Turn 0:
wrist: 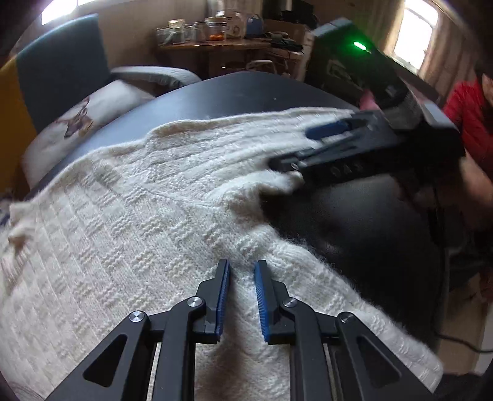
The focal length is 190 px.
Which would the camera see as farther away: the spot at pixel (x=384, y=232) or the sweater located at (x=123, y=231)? The spot at pixel (x=384, y=232)
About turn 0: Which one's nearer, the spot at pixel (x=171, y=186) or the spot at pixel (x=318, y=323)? The spot at pixel (x=318, y=323)
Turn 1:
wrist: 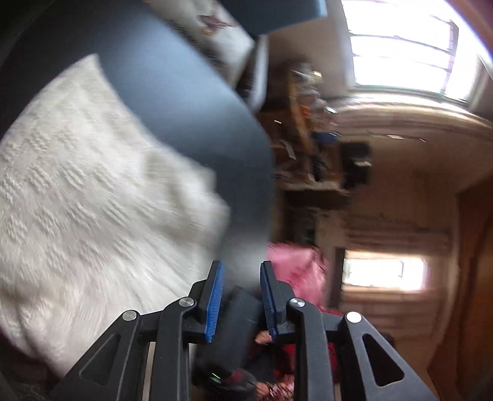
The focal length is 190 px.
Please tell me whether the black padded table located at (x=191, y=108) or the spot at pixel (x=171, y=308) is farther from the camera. The black padded table located at (x=191, y=108)
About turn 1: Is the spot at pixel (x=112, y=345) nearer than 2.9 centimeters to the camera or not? No
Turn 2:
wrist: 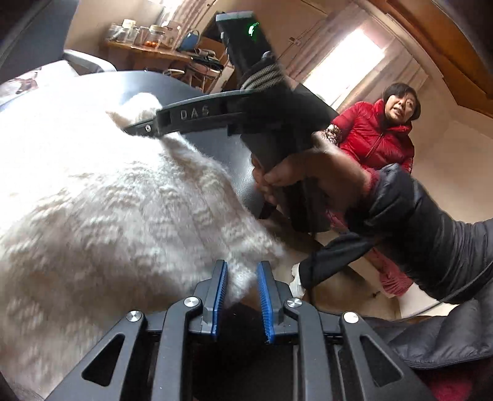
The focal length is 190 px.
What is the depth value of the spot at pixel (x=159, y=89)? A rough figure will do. Roughly 45 centimeters
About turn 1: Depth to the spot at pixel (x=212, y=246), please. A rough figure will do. Roughly 38 centimeters
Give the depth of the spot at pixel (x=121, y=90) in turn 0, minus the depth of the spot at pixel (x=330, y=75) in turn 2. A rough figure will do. -160 centimeters
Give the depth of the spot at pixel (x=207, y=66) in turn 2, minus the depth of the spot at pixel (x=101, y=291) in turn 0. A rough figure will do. 121 centimeters
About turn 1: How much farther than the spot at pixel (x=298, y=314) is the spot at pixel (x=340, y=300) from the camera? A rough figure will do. Roughly 227 centimeters
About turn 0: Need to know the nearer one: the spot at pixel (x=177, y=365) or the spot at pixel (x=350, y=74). The spot at pixel (x=177, y=365)
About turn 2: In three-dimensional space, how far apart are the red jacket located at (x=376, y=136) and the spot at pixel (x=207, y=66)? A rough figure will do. Roughly 147 centimeters
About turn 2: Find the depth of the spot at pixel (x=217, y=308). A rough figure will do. Roughly 8 centimeters
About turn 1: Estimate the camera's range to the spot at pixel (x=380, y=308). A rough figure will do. Roughly 205 centimeters
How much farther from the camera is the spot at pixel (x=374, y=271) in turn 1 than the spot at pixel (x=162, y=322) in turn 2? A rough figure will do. 222 centimeters
